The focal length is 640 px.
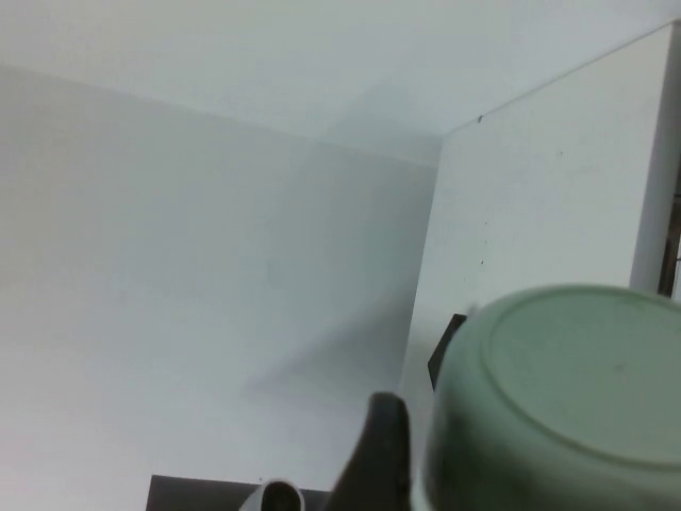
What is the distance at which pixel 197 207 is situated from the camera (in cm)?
112.5

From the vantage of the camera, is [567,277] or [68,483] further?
[68,483]

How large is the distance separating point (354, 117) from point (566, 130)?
391mm

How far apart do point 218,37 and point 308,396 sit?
652mm

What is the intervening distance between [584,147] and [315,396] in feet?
2.28

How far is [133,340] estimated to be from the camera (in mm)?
1087

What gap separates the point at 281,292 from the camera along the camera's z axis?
1.17 m

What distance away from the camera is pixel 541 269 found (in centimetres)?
73.8

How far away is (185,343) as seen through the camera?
1114 mm

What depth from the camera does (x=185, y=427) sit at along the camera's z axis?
1115mm

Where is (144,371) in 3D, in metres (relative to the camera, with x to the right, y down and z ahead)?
(-0.316, 0.182, 1.091)

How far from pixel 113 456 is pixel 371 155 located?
0.70 meters

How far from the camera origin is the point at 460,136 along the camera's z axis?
105.0cm

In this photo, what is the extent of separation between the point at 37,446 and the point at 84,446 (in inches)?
2.79

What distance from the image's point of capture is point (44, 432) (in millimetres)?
1047

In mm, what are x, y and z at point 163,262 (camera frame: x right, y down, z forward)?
(-288, -2, 1105)

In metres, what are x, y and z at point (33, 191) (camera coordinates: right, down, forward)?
(-0.483, -0.118, 1.052)

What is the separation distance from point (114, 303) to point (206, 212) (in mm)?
219

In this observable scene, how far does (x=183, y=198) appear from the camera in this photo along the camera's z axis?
1118mm

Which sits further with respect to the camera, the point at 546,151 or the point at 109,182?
the point at 109,182
